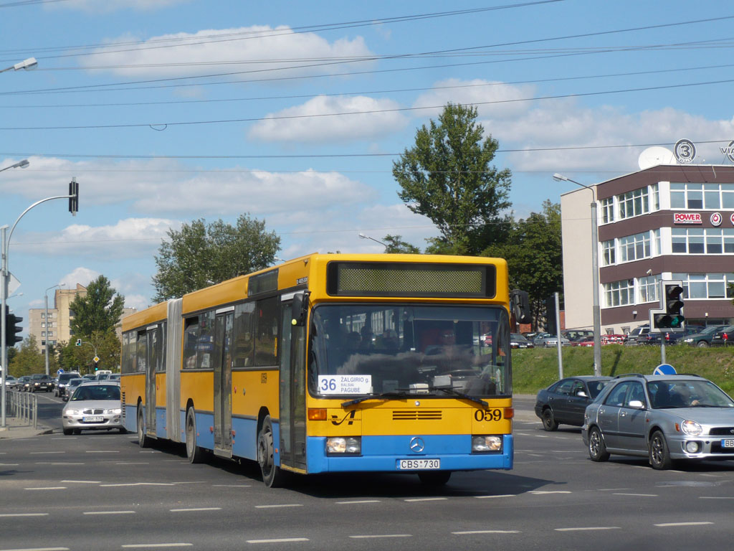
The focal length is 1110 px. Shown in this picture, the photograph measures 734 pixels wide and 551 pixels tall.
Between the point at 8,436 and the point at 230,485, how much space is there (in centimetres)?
1752

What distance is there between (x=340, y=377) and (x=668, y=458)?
6.58 meters

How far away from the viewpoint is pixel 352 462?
41.7ft

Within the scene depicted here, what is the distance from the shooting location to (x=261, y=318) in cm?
1530

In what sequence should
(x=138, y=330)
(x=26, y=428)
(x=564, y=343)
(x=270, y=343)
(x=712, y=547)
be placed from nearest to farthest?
(x=712, y=547) < (x=270, y=343) < (x=138, y=330) < (x=26, y=428) < (x=564, y=343)

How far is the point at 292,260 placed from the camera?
46.3ft

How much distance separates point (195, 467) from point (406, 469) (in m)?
6.81

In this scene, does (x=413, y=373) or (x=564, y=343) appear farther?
(x=564, y=343)

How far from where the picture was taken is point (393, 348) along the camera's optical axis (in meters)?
12.9

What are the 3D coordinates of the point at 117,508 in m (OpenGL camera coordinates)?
(-2.78, -2.59, -12.34)

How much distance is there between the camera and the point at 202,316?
1903cm

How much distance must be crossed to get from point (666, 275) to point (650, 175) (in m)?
7.11

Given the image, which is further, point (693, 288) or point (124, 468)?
point (693, 288)

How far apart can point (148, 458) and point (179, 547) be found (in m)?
12.0

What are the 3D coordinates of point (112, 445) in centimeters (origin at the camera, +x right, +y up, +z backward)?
(-589, -395, -2564)

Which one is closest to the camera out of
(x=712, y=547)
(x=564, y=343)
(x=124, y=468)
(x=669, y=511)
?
(x=712, y=547)

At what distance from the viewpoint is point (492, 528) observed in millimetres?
10336

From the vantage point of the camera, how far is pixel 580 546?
9.18 meters

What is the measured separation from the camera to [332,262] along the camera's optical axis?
13.2 metres

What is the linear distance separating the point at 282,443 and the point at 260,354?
1651 mm

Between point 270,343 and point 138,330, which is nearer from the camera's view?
point 270,343

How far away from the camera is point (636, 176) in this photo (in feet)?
260

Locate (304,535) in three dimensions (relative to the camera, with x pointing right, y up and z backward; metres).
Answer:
(-0.56, -2.34, -9.95)
